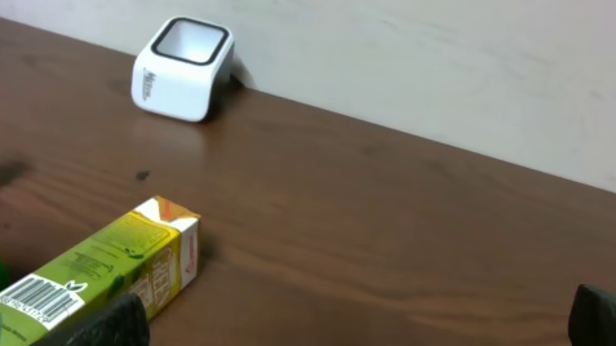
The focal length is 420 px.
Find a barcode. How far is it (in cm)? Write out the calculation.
Location: (38, 297)
Edges: (31, 315), (49, 281)
Span in the image = sqrt((49 - 31)^2 + (315 - 281)^2) = 38 px
Real span: about 1.8 cm
Distance = focal length * real span / span in the image = 420 * 1.8 / 38 = 19.9 cm
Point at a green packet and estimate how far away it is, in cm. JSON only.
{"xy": [136, 258], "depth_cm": 23.1}
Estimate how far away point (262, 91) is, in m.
0.621
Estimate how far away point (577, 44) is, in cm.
54.7
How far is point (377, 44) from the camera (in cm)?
57.2
